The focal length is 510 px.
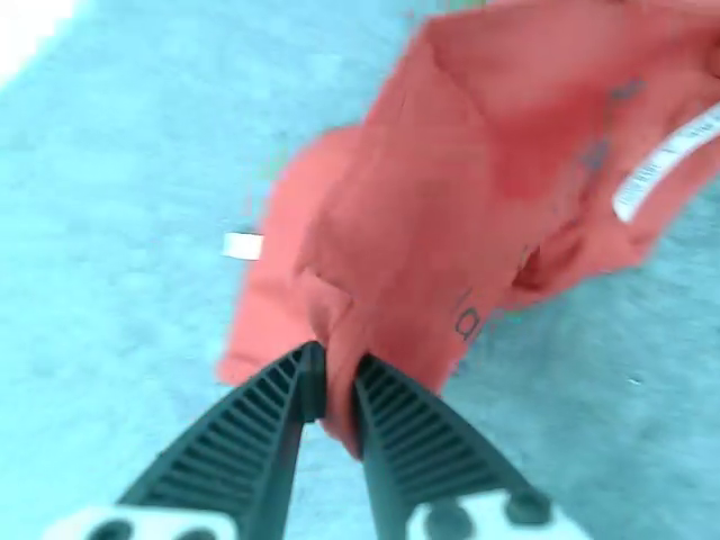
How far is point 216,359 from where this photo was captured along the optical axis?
0.315m

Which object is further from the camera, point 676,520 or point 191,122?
point 191,122

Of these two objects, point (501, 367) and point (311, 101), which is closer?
point (501, 367)

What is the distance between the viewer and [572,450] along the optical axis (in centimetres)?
26.2

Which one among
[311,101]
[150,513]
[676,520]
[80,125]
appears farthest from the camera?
[80,125]

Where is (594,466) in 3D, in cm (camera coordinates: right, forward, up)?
(12.0, 25.9, -9.9)

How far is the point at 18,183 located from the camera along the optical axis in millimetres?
366

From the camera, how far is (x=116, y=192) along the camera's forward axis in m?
0.345

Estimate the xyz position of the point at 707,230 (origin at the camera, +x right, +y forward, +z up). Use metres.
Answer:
(0.178, 0.259, 0.021)

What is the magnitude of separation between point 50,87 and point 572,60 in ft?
1.160

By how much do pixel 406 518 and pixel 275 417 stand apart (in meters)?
0.036

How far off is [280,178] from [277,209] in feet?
0.087

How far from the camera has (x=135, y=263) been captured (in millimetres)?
336

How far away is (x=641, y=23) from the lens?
0.203 metres

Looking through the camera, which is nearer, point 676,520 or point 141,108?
point 676,520

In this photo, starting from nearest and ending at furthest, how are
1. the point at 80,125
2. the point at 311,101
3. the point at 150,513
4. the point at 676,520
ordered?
the point at 150,513
the point at 676,520
the point at 311,101
the point at 80,125

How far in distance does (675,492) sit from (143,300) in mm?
319

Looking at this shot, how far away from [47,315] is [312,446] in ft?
0.672

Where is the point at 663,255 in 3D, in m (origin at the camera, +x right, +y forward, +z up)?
(0.157, 0.263, 0.008)

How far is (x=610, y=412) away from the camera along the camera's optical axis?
10.25 inches

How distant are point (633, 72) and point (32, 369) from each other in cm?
39.3

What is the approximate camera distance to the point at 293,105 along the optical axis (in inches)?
12.61

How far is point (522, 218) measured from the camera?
0.216 metres
